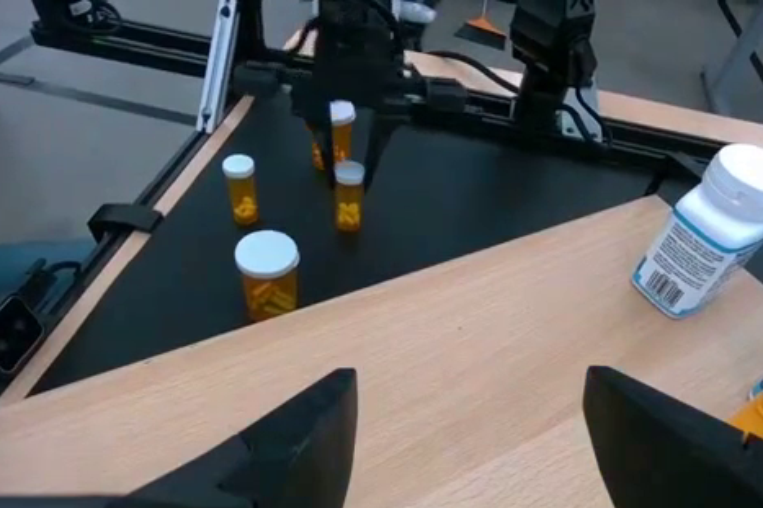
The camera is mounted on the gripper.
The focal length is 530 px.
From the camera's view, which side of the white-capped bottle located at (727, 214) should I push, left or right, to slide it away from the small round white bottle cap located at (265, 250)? left
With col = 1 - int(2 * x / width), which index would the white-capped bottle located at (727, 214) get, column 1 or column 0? column 0
